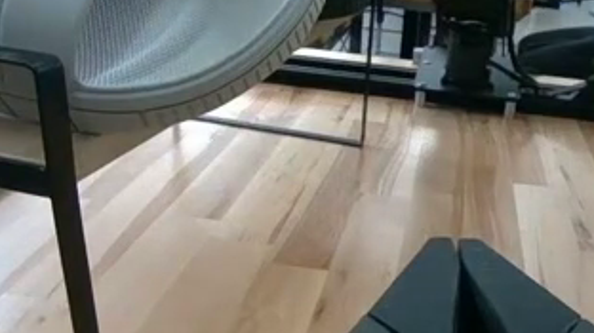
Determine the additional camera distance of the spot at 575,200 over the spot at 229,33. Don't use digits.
Twenty-eight centimetres.
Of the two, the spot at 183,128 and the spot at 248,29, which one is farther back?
The spot at 183,128.
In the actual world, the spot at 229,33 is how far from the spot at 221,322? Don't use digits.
Twenty centimetres.
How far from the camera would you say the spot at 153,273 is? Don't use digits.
Forty-two centimetres.
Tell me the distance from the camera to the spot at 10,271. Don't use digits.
Forty-two centimetres.
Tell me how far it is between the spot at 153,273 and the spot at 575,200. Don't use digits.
Thirty-five centimetres.
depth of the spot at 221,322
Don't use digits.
Thirty-seven centimetres.
